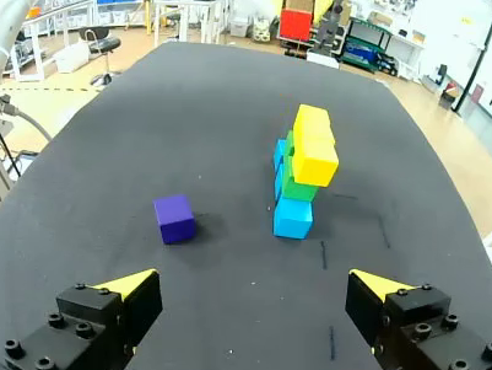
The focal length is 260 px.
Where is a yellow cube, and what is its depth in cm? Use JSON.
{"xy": [317, 161], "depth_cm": 20.5}
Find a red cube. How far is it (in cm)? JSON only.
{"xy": [295, 22], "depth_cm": 22.4}
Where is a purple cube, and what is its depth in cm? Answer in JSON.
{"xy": [174, 215], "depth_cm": 21.0}
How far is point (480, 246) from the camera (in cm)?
28.5
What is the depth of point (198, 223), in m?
0.245
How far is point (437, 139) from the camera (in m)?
2.374
